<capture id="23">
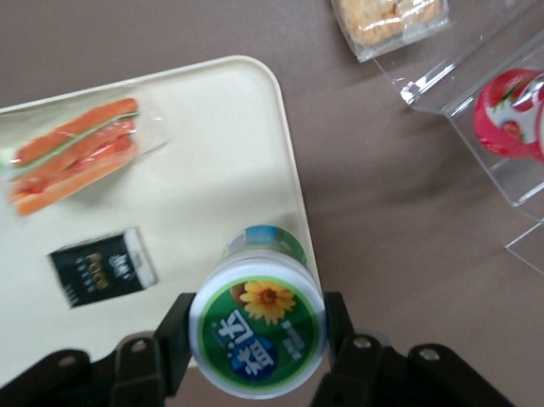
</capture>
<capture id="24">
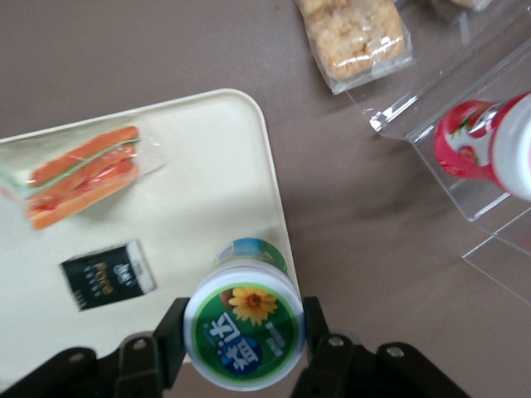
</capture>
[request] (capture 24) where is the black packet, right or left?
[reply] left
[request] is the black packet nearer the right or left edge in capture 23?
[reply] left
